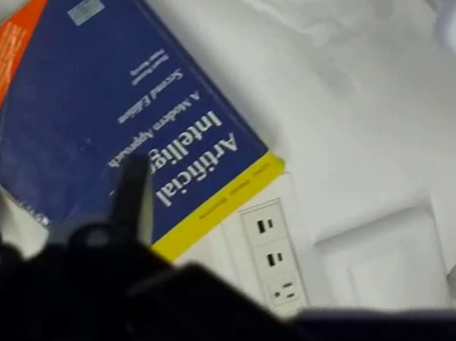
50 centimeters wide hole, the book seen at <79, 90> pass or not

yes

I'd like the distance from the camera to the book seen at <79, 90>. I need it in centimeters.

48.0 centimeters

